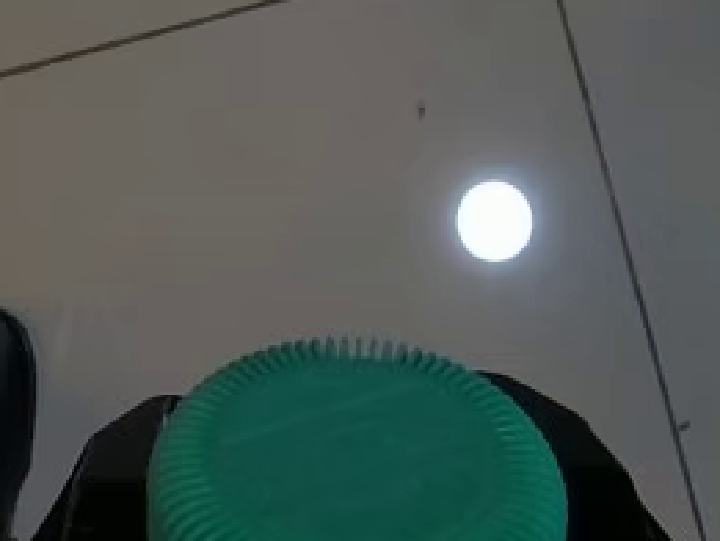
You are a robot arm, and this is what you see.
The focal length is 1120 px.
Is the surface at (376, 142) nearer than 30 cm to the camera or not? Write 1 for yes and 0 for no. 0
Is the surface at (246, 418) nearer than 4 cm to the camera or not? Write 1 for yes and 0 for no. 0
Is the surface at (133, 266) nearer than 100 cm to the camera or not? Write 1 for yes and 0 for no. 1
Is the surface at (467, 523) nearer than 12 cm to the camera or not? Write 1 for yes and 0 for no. 1
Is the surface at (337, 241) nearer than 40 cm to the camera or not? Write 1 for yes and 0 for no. 0
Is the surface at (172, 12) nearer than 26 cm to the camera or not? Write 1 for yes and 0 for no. 0
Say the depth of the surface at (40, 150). 62 cm
